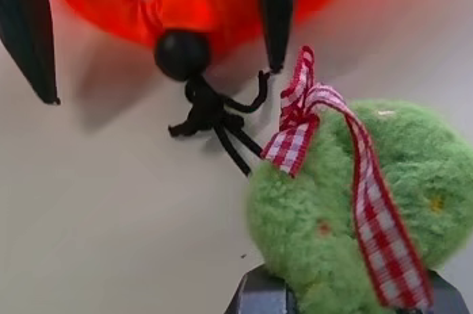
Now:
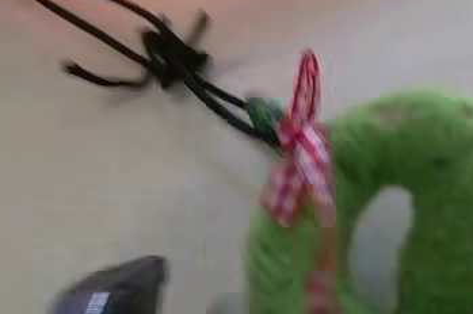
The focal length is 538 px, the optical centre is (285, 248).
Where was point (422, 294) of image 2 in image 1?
moved
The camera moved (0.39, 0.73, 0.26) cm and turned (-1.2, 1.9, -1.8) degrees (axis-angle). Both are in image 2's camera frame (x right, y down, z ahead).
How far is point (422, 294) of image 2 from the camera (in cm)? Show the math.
In image 1: it moved, so can't triangulate
Estimated depth: about 9.9 cm
